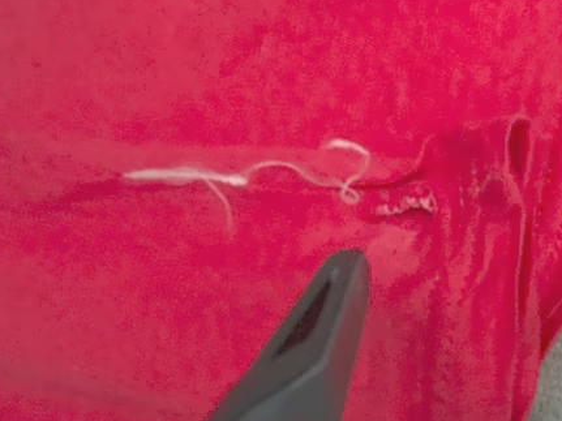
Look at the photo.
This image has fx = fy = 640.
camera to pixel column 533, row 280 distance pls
Approximately 0.11 m

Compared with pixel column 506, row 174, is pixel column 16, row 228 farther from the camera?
Yep

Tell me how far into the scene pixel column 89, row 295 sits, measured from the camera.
Approximately 0.15 m

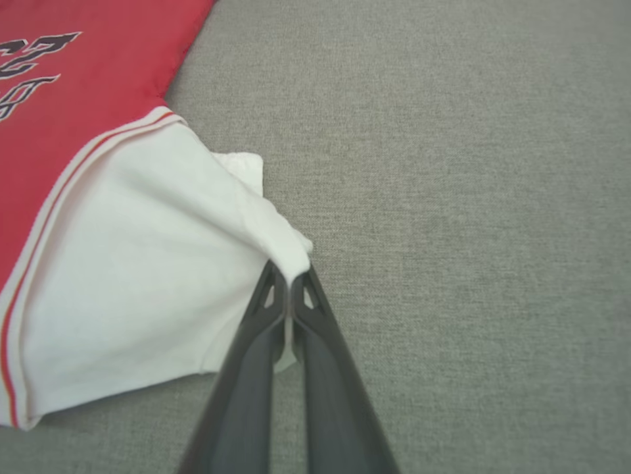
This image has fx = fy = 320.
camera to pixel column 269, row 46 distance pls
Approximately 0.22 m

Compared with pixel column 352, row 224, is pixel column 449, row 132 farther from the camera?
Yep

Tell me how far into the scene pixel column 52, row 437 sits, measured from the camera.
Approximately 0.11 m

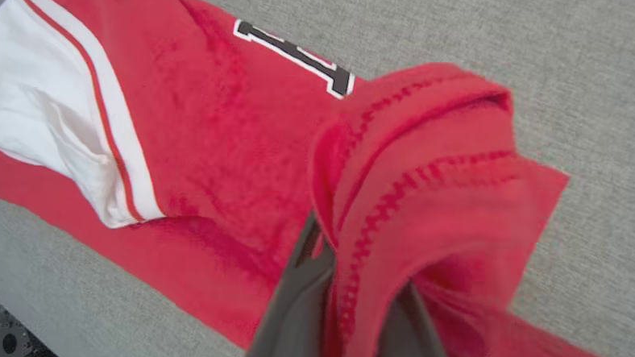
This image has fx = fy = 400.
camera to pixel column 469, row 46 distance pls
Approximately 0.17 m

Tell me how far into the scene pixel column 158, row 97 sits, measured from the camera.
Approximately 0.19 m

